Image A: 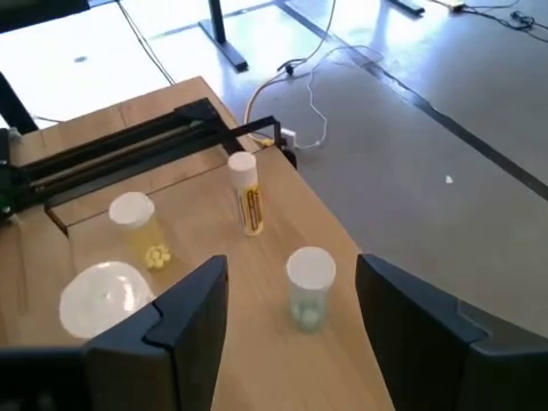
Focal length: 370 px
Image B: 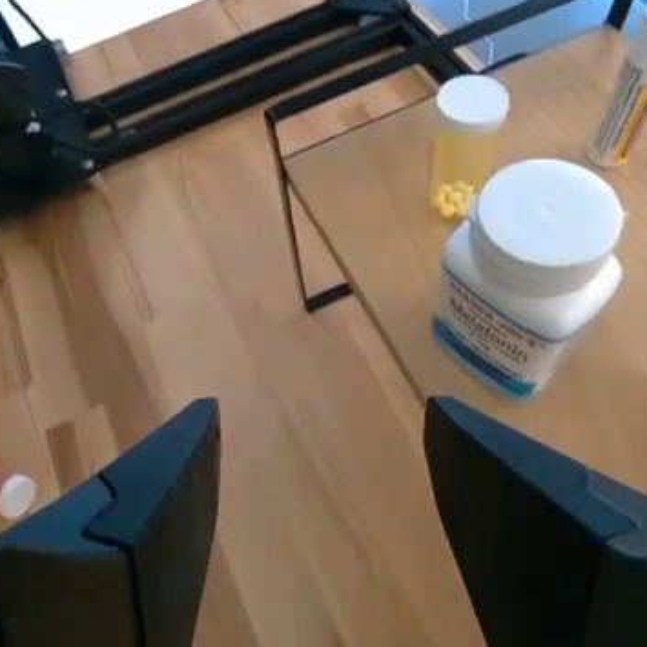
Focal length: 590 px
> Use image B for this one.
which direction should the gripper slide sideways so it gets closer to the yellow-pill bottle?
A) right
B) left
A
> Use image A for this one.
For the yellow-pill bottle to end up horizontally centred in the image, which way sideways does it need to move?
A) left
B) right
B
